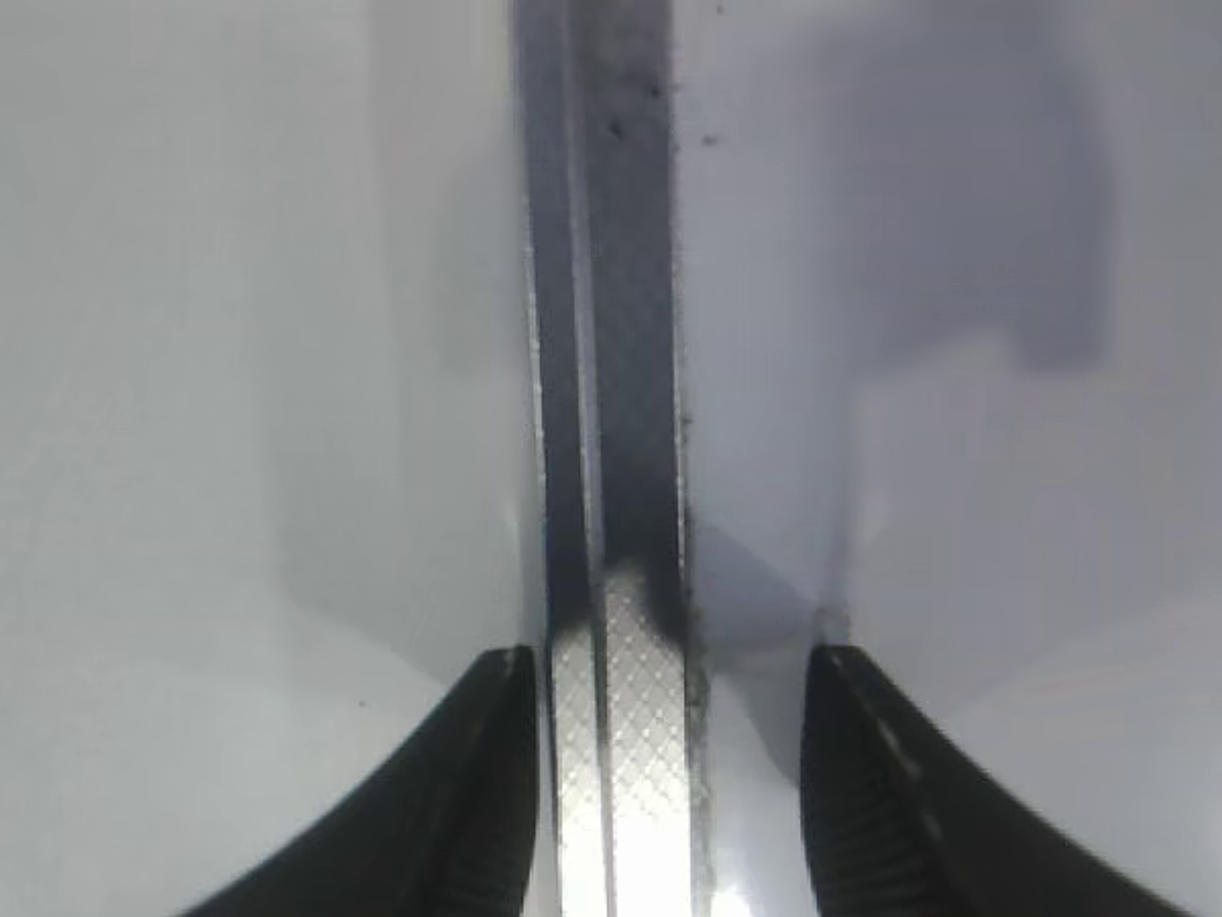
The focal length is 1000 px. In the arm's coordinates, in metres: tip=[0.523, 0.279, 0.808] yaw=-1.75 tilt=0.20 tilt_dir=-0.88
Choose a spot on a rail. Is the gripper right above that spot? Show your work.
Rail: at (620, 816)
Going straight down, the gripper lands at: (670, 719)
Offset right in the picture ≈ -0.006 m
Offset up in the picture ≈ -0.011 m
Picture right, in the arm's axes = (cos(yaw), sin(yaw)) = (cos(-1.75), sin(-1.75)) = (-0.178, -0.984)
Picture up, in the arm's axes = (-sin(yaw), cos(yaw)) = (0.984, -0.178)
Move = offset right · picture right + offset up · picture up = -0.006 · (-0.178, -0.984) + (-0.011) · (0.984, -0.178) = (-0.010, 0.008) m
Goal = tip + move = (0.523, 0.279) + (-0.010, 0.008) = (0.513, 0.287) m
Length of the move = √((-0.010)² + 0.008²) = 0.013 m
Lined up (within 0.02 m)? 0.013 < 0.02, so yes
